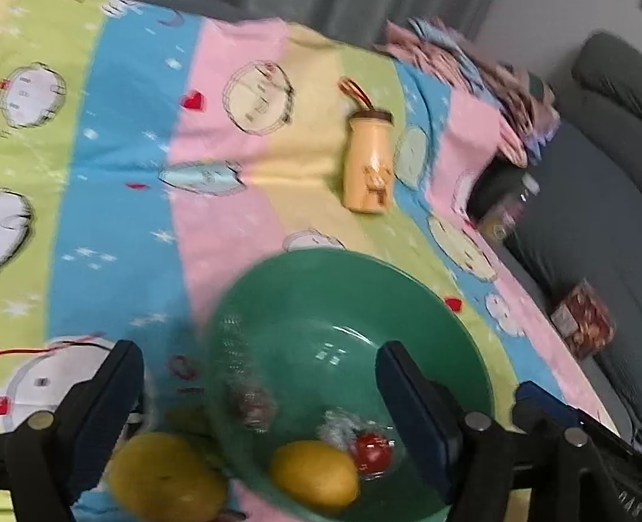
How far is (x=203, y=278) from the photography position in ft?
1.02

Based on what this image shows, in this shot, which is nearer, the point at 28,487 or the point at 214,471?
the point at 28,487

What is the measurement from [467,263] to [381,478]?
1.387 ft

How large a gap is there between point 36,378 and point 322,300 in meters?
0.23

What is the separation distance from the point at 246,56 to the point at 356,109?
6.48 inches

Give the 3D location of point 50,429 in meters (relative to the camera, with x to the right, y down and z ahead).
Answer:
(-0.058, 0.039, 0.059)

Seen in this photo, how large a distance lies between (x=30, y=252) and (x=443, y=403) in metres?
0.33

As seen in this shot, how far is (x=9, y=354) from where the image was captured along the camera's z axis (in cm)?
18.3

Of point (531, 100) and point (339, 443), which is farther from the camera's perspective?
point (531, 100)

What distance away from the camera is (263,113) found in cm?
42.7

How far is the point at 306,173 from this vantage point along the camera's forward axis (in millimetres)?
517

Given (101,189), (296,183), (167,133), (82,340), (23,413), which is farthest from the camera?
(296,183)

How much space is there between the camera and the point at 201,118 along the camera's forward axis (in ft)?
1.28

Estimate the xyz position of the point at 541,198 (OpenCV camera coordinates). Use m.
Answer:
(0.472, -0.124, 0.671)

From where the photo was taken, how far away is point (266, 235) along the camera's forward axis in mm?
393

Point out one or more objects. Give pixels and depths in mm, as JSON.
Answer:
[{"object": "yellow lemon-like fruit", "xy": [314, 476], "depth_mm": 183}, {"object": "large yellow pear-like fruit", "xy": [167, 479], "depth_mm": 147}]

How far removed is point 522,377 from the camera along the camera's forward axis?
1.350ft

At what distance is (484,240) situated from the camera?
0.71 m
